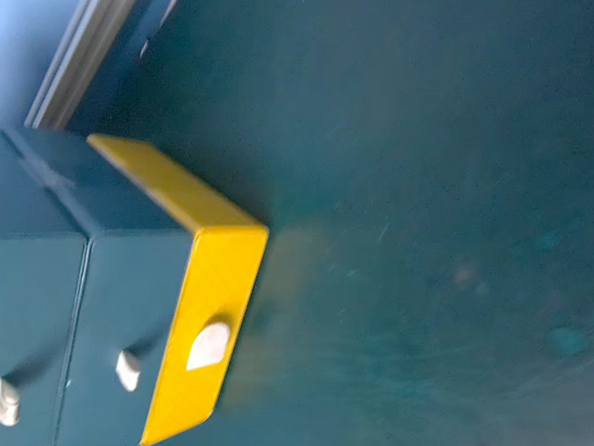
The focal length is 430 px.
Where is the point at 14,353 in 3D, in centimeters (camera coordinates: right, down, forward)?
(-15.8, 6.8, 22.4)

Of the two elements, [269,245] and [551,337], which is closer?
[551,337]

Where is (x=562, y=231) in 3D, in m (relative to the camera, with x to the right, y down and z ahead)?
(0.126, 0.004, 0.225)

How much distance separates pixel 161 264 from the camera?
276 mm

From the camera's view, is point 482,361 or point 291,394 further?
point 291,394

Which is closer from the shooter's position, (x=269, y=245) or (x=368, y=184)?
(x=368, y=184)

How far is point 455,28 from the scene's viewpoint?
0.258 meters

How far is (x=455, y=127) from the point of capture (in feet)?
0.844

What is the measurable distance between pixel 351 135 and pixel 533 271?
13.2 cm

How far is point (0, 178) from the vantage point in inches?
10.18

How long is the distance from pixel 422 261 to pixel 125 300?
0.607 feet

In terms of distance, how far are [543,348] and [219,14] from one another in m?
0.338

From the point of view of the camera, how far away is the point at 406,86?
0.906 feet

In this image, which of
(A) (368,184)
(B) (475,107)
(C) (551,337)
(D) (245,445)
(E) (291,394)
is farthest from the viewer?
(D) (245,445)

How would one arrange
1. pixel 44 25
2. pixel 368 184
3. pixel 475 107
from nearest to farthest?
pixel 475 107, pixel 368 184, pixel 44 25

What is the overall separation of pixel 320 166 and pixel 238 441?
232mm

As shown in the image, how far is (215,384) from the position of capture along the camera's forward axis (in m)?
0.371

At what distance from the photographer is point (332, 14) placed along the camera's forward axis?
31.0 centimetres

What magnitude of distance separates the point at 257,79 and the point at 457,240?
0.196 meters

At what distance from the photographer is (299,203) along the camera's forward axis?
32.7cm

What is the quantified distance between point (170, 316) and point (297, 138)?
0.153 metres

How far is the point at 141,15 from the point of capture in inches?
17.30

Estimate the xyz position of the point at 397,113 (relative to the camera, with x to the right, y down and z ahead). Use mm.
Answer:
(60, -62, 279)
